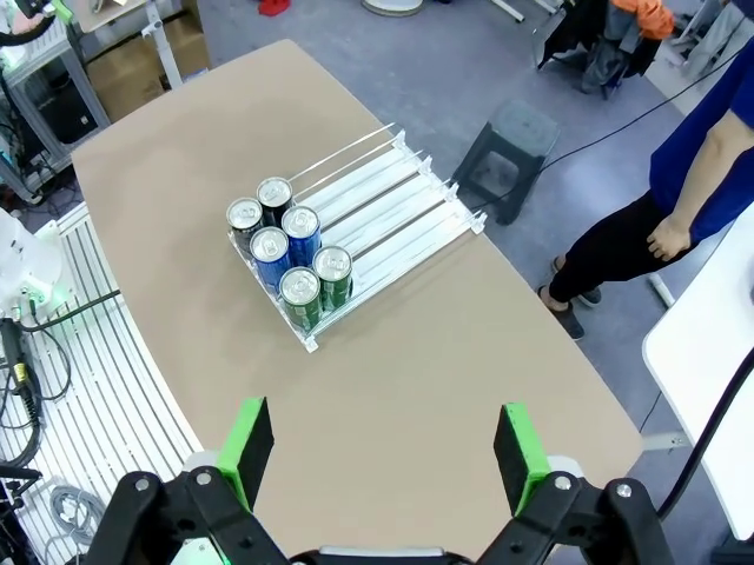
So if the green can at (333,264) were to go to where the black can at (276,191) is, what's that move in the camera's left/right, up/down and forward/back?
Left by 9.2 centimeters / up by 11.3 centimeters / forward by 5.0 centimeters
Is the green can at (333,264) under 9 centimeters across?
Yes
